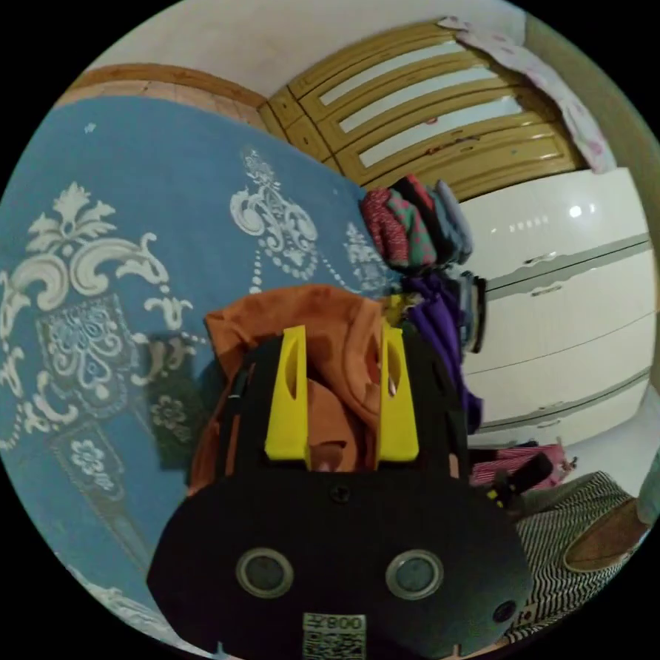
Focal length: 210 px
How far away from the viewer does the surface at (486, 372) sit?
~1599 mm.
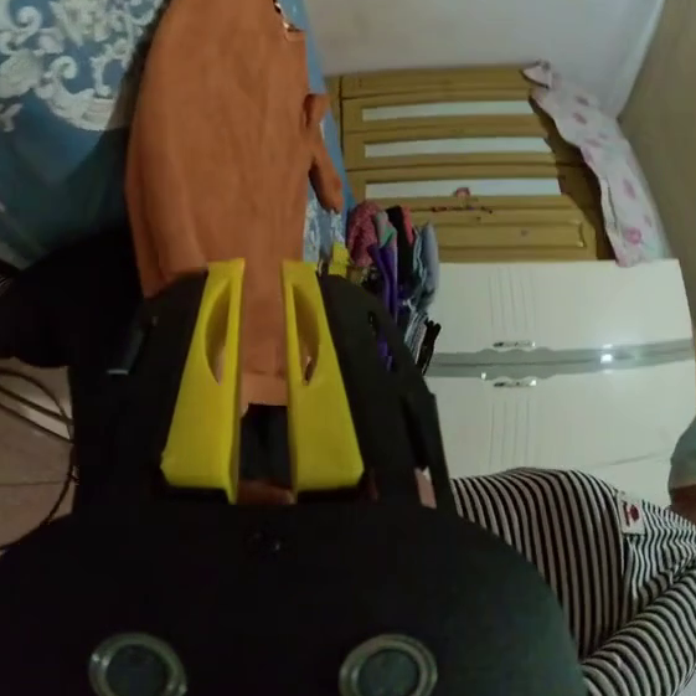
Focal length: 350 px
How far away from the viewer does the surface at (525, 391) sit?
~2591 mm.
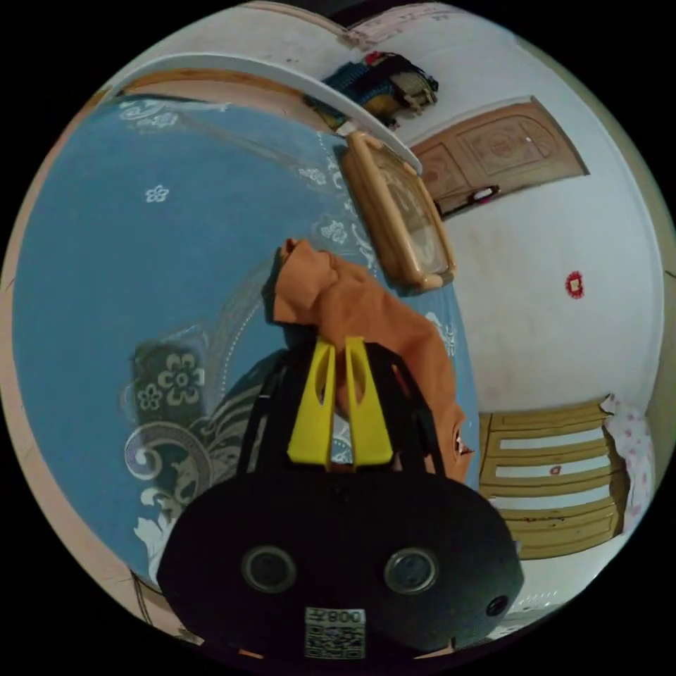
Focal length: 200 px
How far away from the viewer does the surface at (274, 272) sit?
~214 mm.
